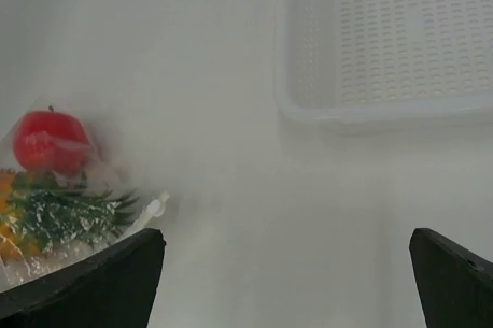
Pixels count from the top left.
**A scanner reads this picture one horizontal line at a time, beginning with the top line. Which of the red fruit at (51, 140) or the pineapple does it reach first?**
the red fruit

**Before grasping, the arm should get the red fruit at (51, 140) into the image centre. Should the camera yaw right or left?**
left

